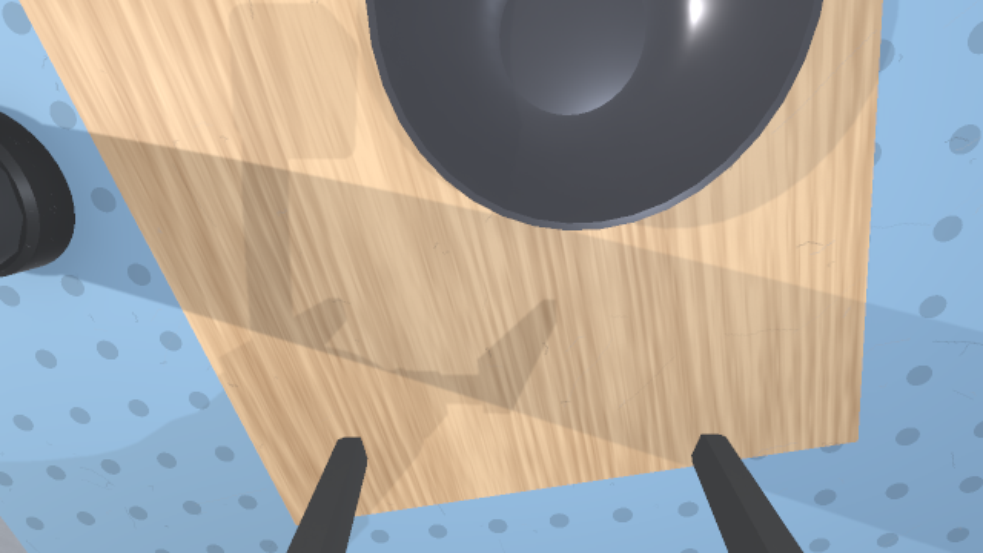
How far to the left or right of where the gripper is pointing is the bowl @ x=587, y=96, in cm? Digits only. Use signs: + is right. 3.4
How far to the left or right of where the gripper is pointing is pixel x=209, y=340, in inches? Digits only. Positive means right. -7.1
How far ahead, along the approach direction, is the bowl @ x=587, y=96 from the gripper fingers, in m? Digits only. 0.132
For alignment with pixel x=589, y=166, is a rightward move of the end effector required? Yes
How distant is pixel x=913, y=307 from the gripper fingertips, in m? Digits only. 0.241
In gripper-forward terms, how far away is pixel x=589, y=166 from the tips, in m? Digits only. 0.113
